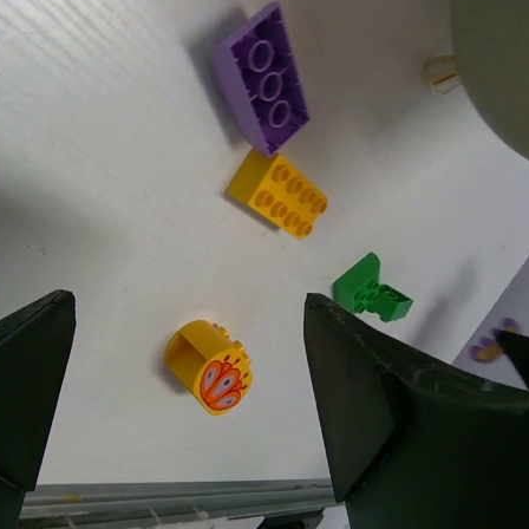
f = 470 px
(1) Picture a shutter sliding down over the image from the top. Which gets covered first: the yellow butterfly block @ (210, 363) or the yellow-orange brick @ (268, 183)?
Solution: the yellow-orange brick
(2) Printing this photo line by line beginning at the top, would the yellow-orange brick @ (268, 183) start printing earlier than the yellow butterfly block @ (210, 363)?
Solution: yes
